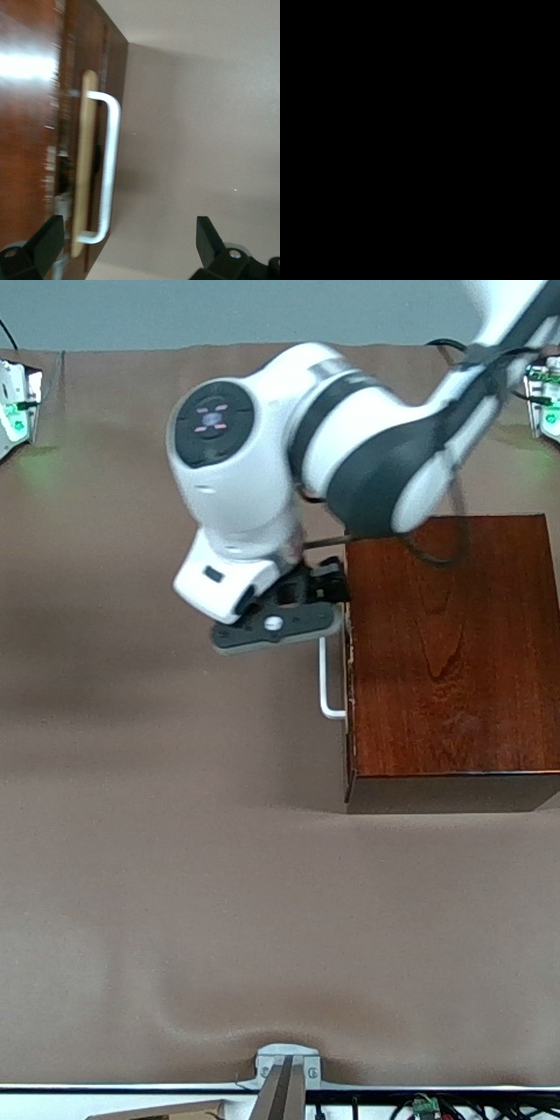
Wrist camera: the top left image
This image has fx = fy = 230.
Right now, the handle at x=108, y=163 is 8.5 centimetres from the gripper tips.
